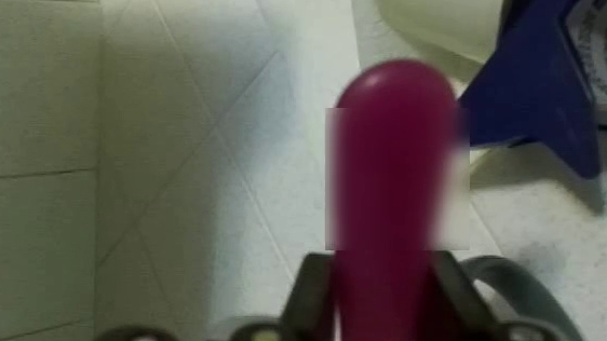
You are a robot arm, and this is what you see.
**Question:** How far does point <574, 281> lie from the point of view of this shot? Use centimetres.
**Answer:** 30.3 cm

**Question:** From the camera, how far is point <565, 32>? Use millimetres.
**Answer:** 244 mm

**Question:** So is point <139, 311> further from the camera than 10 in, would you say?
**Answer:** yes

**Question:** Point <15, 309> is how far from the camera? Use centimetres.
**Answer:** 50.0 cm

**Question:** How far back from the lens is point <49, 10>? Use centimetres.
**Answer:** 48.2 cm

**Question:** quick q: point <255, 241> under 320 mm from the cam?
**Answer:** no

